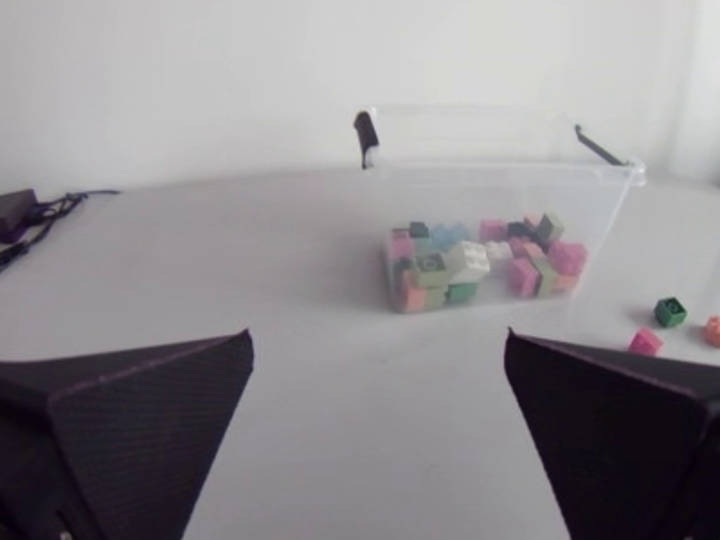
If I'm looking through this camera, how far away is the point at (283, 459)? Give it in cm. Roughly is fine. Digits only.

30

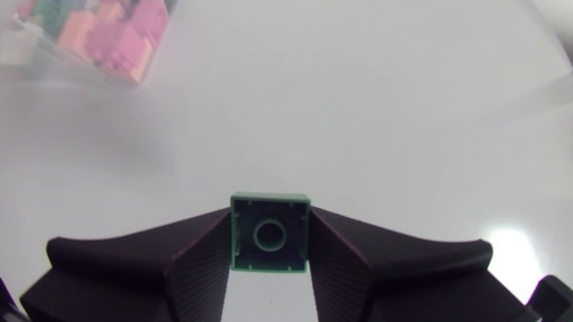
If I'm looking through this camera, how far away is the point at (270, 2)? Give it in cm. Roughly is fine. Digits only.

19

